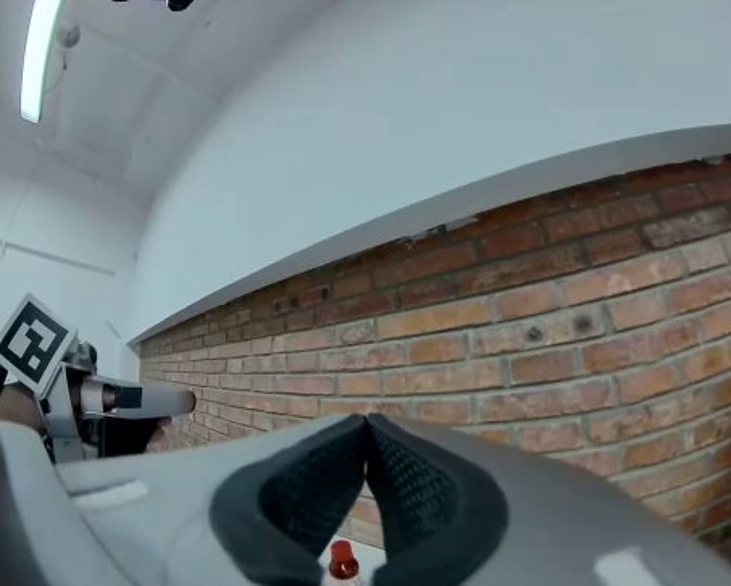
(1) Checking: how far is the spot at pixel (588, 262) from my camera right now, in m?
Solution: Looks like 0.333 meters.
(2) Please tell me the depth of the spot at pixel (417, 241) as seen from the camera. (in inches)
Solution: Its depth is about 20.6 inches.
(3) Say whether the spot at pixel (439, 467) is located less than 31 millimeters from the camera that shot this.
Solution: nope
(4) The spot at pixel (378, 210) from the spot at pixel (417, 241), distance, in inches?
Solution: Best guess: 5.7 inches.
